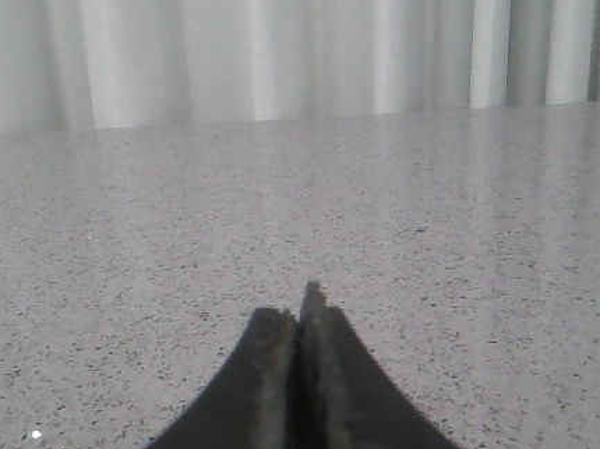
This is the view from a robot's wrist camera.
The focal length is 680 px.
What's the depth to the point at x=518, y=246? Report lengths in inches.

The camera is 15.7 in from the point at x=518, y=246.

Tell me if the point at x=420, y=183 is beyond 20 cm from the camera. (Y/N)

Y.

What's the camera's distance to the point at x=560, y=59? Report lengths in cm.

The point at x=560, y=59 sits about 74.3 cm away.

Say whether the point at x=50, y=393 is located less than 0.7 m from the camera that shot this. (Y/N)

Y.

